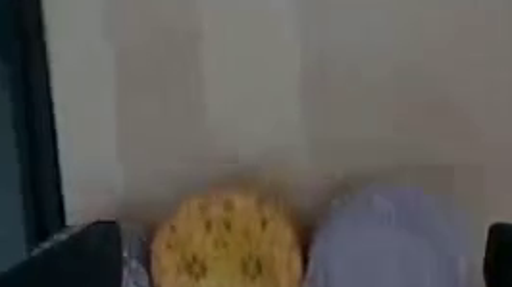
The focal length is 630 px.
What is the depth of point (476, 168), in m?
0.258
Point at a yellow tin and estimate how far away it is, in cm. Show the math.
Location: (224, 262)
Edge pixels: (151, 261), (303, 261)
Size in the image = 303 − 151 = 152 px
Real size ≈ 6.1 cm
Depth = focal length × real size ÷ size in the image = 630 × 6.1 ÷ 152 = 25.3 cm
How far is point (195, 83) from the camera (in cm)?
27.9
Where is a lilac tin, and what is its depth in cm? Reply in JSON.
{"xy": [391, 262], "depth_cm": 22.9}
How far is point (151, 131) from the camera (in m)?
0.285
